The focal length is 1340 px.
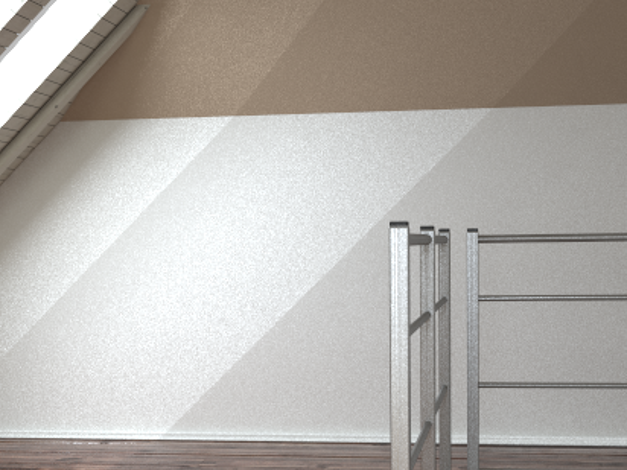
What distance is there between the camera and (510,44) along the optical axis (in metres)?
5.03

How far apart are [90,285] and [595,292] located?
2005mm

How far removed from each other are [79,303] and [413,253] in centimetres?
137

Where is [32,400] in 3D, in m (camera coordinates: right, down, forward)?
(-1.16, 0.68, 5.46)

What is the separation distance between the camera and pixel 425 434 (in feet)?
9.31

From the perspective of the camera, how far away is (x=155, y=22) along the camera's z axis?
513 cm

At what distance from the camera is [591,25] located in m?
4.95

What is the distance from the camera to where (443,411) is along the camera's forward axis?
3791mm

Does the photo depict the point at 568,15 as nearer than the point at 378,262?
Yes

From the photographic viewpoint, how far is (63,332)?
544cm

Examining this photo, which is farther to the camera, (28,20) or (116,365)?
(116,365)

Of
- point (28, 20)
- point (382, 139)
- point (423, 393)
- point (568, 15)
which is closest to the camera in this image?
point (423, 393)

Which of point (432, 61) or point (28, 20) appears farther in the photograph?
point (432, 61)

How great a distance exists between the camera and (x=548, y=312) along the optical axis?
5.16m

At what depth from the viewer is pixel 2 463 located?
189 inches

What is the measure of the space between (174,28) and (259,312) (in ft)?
3.78

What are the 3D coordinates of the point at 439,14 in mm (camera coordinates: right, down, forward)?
(456, -801, 4990)

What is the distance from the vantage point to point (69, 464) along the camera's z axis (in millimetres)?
4766

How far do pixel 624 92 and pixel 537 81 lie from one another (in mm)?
324

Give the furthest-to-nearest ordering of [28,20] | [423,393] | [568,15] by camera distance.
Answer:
[568,15] → [28,20] → [423,393]

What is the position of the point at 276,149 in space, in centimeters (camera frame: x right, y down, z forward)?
(-15, -33, 532)

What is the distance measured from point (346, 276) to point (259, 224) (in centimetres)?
40

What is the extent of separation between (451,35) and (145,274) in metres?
1.53
